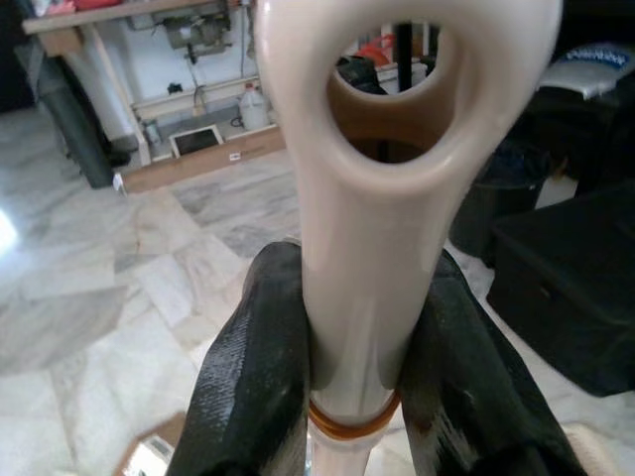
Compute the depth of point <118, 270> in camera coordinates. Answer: 1348mm
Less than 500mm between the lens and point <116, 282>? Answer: no
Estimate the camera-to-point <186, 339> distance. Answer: 1075mm
